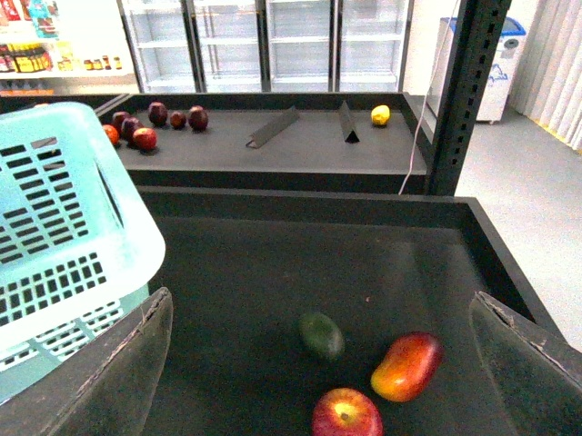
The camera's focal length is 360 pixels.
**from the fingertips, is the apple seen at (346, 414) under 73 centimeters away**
yes

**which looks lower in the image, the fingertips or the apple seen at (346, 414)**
the apple seen at (346, 414)

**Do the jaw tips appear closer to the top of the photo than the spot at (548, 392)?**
yes

